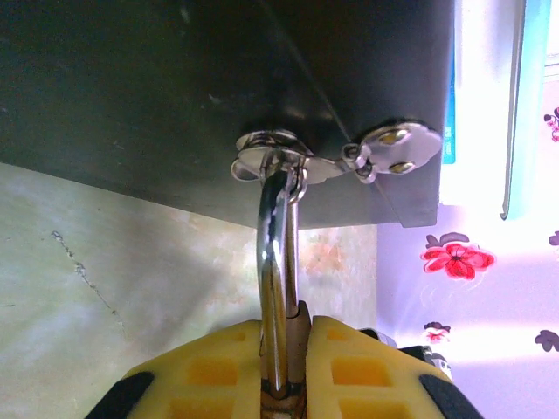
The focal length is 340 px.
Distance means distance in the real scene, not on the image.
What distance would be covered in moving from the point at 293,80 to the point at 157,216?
0.091m

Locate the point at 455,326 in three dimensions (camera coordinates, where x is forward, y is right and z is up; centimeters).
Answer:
(59.1, 30.6, -20.5)

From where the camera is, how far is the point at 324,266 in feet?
1.029

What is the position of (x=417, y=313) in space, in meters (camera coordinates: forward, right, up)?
(0.620, 0.250, -0.190)

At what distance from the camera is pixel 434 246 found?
2.115 ft

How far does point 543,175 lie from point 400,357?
71.0cm

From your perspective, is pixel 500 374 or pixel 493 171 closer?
pixel 493 171

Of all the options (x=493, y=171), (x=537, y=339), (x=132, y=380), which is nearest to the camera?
(x=132, y=380)

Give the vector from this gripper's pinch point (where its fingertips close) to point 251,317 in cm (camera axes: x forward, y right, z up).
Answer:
(9.0, -1.6, -2.9)

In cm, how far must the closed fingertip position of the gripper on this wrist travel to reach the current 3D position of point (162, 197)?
5.4

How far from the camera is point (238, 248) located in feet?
0.573

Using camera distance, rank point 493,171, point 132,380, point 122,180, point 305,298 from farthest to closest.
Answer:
point 493,171 > point 305,298 > point 122,180 > point 132,380

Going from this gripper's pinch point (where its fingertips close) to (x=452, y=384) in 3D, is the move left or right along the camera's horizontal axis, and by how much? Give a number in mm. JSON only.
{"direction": "right", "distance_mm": 30}

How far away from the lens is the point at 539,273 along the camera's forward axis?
1.869ft

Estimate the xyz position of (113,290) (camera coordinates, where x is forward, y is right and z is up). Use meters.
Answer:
(0.106, -0.051, -0.025)

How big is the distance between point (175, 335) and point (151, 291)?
2.3 cm

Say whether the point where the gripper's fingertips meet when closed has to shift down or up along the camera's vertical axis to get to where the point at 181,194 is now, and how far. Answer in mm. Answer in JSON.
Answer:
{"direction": "up", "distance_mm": 35}

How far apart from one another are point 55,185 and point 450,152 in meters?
0.363

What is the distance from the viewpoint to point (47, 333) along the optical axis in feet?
0.285

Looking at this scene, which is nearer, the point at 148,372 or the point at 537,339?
the point at 148,372

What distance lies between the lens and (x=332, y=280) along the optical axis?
0.337m

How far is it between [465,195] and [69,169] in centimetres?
38.6

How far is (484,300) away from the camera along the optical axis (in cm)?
58.7

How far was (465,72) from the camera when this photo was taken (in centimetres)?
31.4

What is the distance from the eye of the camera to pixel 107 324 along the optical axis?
0.103 m

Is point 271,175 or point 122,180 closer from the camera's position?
point 271,175

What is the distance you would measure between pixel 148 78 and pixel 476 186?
0.388 meters
